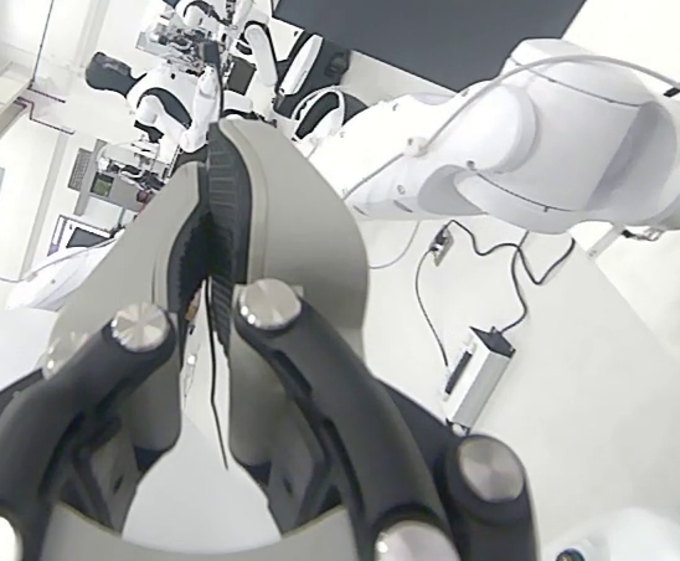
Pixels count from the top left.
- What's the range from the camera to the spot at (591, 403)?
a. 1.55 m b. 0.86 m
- a.
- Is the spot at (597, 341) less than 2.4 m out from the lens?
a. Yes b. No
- a.
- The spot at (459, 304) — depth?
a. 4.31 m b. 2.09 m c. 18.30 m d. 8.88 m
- b.
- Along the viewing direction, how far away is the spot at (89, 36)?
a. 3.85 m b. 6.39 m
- b.
